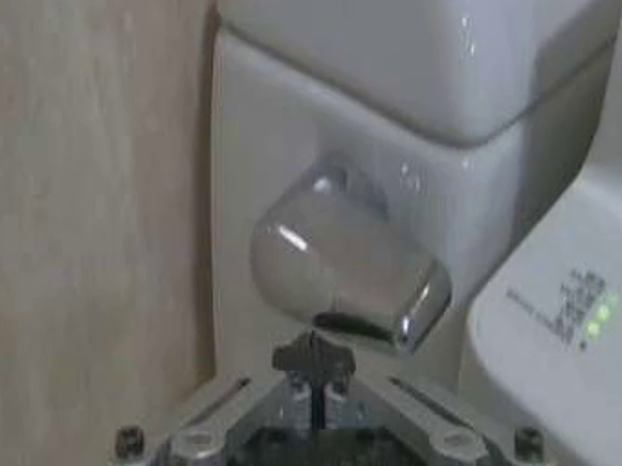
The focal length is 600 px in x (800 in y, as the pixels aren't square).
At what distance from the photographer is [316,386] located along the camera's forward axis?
150 millimetres

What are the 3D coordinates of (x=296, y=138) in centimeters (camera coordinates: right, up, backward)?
(-0.7, 3.2, -26.8)

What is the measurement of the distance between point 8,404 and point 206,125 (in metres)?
0.149

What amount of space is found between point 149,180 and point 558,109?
0.205 meters

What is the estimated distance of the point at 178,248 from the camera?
347mm

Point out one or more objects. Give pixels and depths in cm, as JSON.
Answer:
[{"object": "cistern", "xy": [466, 0], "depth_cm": 20.7}, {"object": "chrome flush lever", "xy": [351, 266], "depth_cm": 21.7}]

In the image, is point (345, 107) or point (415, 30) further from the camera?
point (345, 107)

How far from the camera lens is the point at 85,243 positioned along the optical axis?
30.0 cm

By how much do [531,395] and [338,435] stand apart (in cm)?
5.1

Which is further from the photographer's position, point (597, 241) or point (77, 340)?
point (77, 340)

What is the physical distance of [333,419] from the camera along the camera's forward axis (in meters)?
0.147

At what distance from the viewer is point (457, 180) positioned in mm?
217

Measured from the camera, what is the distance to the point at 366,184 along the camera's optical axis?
0.242 meters

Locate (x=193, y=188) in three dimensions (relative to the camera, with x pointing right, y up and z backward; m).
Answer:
(-0.069, 0.020, -0.345)

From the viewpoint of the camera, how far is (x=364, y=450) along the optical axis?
137mm

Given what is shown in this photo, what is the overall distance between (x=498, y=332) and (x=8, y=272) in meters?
0.220

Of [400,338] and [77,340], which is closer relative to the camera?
[400,338]

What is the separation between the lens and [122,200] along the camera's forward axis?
311 mm
